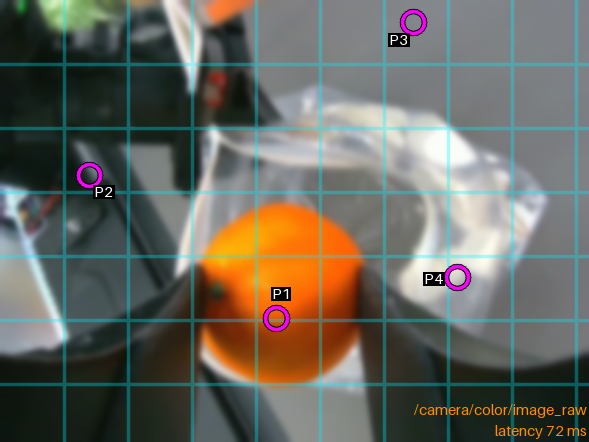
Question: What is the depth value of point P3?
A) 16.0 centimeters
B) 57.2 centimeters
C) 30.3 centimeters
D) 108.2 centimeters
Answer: C

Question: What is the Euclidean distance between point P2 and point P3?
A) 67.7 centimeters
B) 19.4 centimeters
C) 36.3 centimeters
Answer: C

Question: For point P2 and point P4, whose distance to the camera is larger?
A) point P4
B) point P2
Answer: B

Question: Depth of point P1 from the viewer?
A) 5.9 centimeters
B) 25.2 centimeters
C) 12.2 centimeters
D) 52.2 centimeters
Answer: C

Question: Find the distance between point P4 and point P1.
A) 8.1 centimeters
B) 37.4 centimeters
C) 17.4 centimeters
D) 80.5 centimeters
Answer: C

